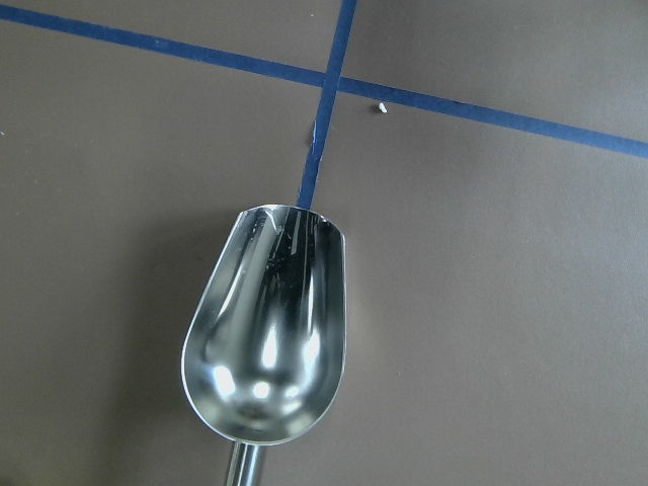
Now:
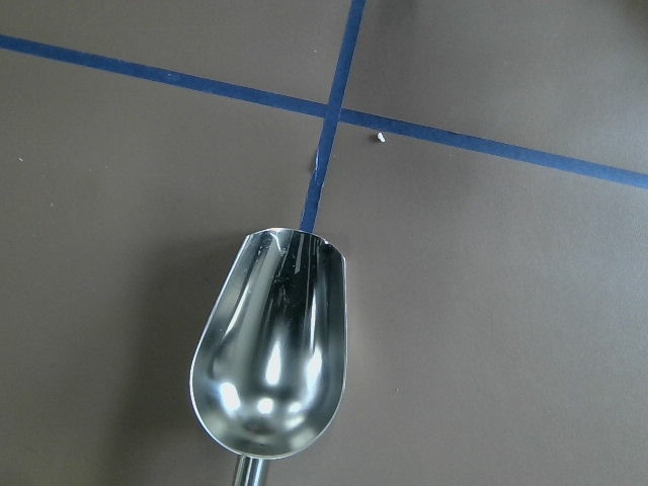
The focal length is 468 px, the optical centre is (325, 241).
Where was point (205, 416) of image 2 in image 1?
[197, 401]
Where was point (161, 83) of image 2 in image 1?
[148, 51]
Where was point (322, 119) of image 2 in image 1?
[320, 89]
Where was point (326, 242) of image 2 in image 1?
[324, 219]
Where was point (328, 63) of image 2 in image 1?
[326, 28]
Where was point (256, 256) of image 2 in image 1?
[251, 234]
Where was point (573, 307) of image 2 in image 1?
[584, 287]
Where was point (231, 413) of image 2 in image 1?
[225, 398]
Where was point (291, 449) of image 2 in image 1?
[288, 434]
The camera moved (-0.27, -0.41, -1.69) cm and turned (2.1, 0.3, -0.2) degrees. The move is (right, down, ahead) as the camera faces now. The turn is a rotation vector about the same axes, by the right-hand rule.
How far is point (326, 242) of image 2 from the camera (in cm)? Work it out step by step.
Same point in image 1: (324, 219)
Lens distortion: small
With the camera's turn undone = (324, 219) rotated by (-2.1, -0.3, 0.2) degrees = (322, 236)
Disparity in y = 236 − 242 = -6 px, too small to triangulate
Depth ≈ 33.4 cm
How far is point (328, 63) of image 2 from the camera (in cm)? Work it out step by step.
Same point in image 1: (326, 28)
Lens distortion: small
With the camera's turn undone = (326, 28) rotated by (-2.1, -0.3, 0.2) degrees = (324, 48)
Disparity in y = 48 − 63 = -15 px
Pixels from centre = 48 − 241 = -193 px
Depth = (focal length × move down − pixels from centre × move ahead) / disparity = (468 × (-0.41) − (-193) × (-1.69)) / (-15) = (-191.88 − 326.17) / (-15) = -518.05 / (-15) = 34.5 cm
